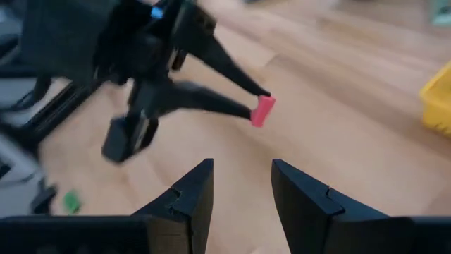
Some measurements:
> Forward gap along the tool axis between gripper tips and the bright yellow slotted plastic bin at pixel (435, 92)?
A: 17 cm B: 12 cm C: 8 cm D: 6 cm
B
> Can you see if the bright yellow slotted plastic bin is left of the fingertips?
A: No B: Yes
A
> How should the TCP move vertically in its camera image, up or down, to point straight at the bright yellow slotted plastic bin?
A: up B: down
A
